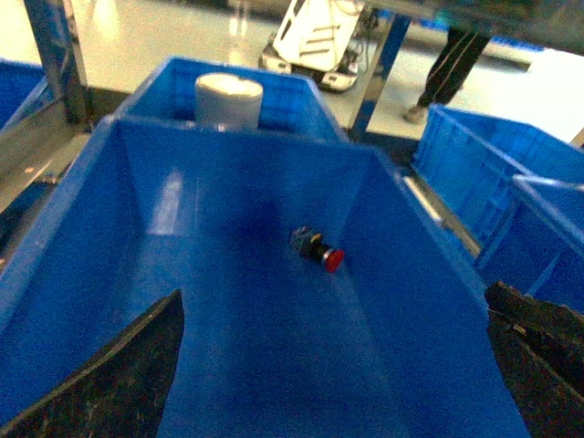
For the fingertips to be even with the red button, the arm must advance 15 inches.
